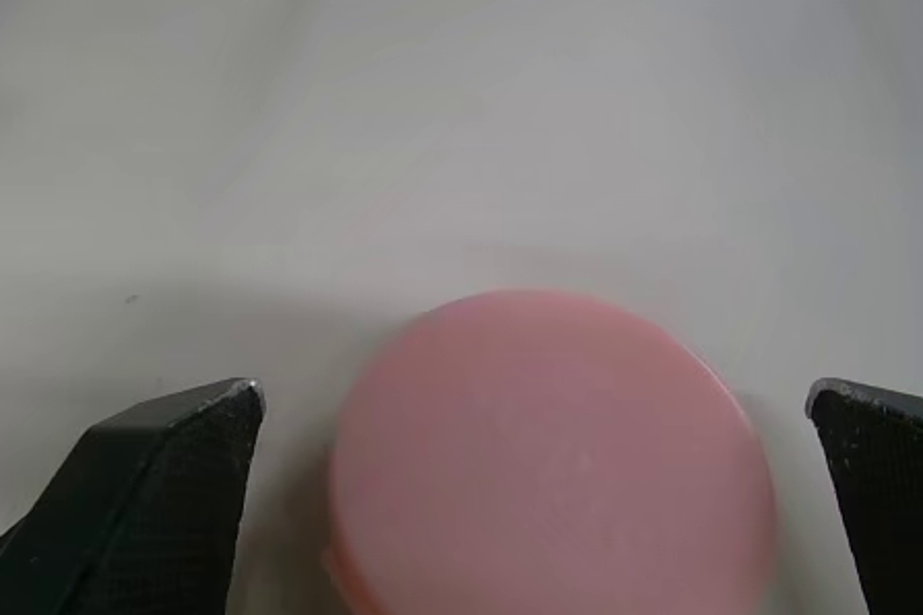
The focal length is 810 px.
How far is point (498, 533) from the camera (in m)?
0.093
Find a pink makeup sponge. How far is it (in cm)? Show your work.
Position in the image: (552, 498)
Opposite edges: (333, 508), (773, 508)
Size in the image = 773 - 333 = 440 px
True size ≈ 5.3 cm
Distance from the camera = focal length · true size / size in the image = 810 · 5.3 / 440 = 9.8 cm
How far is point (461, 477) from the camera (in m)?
0.096
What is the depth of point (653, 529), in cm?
9.5
